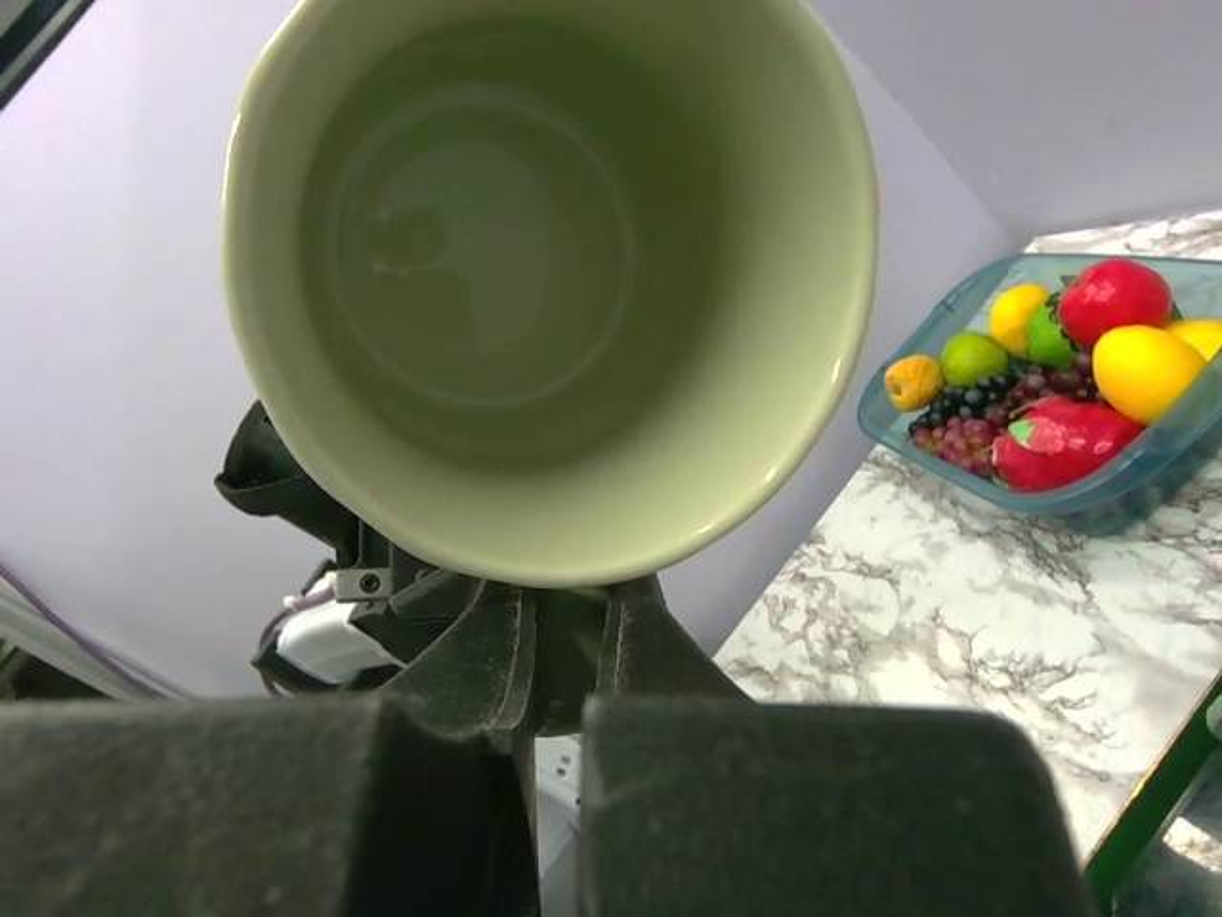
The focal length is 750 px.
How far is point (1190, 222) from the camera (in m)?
0.746
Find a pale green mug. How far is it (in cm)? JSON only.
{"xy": [548, 243], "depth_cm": 15.3}
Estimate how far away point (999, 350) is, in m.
0.780
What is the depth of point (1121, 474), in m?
0.528
